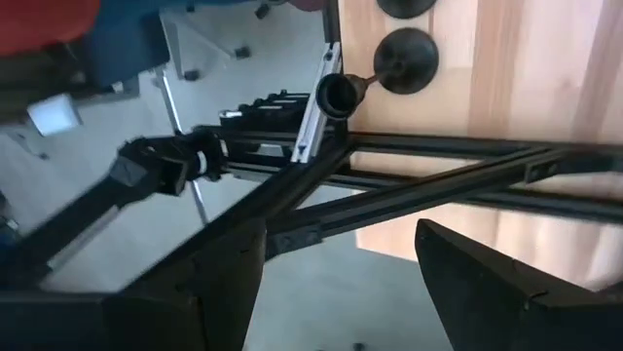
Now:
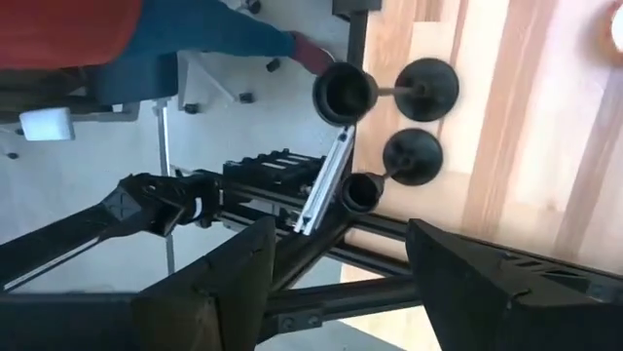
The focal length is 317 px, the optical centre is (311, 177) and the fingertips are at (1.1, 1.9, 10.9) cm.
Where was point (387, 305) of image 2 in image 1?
[389, 213]
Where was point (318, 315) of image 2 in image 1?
[317, 231]
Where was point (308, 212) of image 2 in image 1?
[302, 140]
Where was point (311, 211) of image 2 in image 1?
[305, 138]
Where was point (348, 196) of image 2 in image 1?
[327, 103]
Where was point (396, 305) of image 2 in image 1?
[398, 212]
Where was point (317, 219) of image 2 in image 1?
[314, 147]
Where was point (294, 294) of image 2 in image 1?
[289, 215]
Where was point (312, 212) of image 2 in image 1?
[307, 139]
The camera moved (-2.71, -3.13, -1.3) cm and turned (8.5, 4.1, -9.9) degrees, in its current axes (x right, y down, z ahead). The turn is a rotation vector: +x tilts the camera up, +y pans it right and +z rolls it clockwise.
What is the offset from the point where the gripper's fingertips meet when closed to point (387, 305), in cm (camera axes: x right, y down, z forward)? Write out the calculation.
Match in image 1: (389, 213)
Lens distortion: small
Corrected for the turn = (389, 213) rotated by (-8.5, -4.1, 9.9) degrees = (356, 272)
Parallax in y = 272 - 305 = -33 px
Pixels from centre = 272 - 177 = 95 px
Depth = (focal length * move down - pixels from centre * move ahead) / parallax = (317 * (-3.13) - 95 * (-1.3)) / (-33) = (-992.21 - (-123.5)) / (-33) = -868.71 / (-33) = 26.3 cm
Right of the camera = (x - centre x) * depth / focal length = (387 - 311) * 26.3 / 317 = 6.3 cm
Down from the camera = (y - centre y) * depth / focal length = (305 - 177) * 26.3 / 317 = 10.6 cm
Offset = (right, down, depth) - fingertips = (6.3, 10.6, 26.3) - (1.1, 1.9, 10.9) = (5.2, 8.7, 15.4) cm
Between the fingers? no
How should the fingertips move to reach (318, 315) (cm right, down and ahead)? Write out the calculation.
Match in image 1: (317, 231)
Lens distortion: small
Corrected for the turn = (317, 231) rotated by (-8.5, -4.1, 9.9) degrees = (280, 279)
Parallax in x = 280 - 318 = -38 px
Pixels from centre = 280 - 311 = -31 px
Depth = (focal length * move right - pixels from centre * move ahead) / parallax = (317 * (-2.71) - (-31) * (-1.3)) / (-38) = (-859.07 - 40.3) / (-38) = -899.37 / (-38) = 23.7 cm
Right of the camera = (x - centre x) * depth / focal length = (318 - 311) * 23.7 / 317 = 0.5 cm
Down from the camera = (y - centre y) * depth / focal length = (315 - 177) * 23.7 / 317 = 10.3 cm
Offset = (right, down, depth) - fingertips = (0.5, 10.3, 23.7) - (1.1, 1.9, 10.9) = (-0.6, 8.4, 12.8) cm
Between the fingers? no
